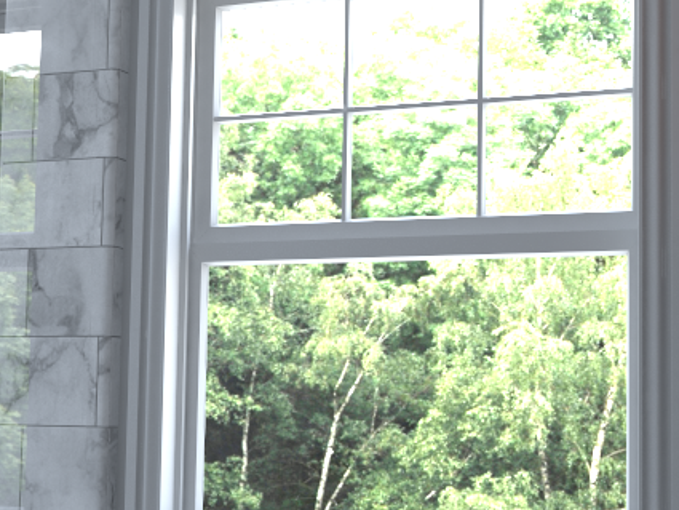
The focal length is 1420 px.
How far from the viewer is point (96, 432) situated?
2532 millimetres

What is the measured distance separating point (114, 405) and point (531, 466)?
1215cm

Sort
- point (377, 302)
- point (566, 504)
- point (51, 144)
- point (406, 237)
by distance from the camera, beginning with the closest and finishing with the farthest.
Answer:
point (406, 237) → point (51, 144) → point (566, 504) → point (377, 302)

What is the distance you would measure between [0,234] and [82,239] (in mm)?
369

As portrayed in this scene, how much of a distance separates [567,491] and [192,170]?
39.7 ft

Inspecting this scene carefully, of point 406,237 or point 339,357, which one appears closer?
point 406,237

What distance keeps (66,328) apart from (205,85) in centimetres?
311

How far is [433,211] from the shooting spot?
50.3 ft

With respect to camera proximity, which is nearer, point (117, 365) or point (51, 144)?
point (117, 365)

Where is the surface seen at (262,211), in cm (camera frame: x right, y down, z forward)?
(-84, -47, 1556)

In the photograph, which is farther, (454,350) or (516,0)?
(516,0)

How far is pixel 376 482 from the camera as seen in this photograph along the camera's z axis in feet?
47.7

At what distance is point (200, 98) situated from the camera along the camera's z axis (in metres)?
2.65

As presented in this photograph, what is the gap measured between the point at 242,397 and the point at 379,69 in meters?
3.98

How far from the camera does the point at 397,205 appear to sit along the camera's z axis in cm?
1542

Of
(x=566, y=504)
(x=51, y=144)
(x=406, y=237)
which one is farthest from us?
(x=566, y=504)

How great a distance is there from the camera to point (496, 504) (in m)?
14.3

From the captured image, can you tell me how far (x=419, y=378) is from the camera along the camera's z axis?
14.8 m

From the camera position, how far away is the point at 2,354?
5.33 meters

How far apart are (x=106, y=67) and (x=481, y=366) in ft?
40.5

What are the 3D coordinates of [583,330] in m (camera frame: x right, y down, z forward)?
(2.54, 0.78, 14.60)

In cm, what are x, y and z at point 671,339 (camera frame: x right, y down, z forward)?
(51, 13, 216)

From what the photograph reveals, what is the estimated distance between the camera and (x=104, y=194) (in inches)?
102
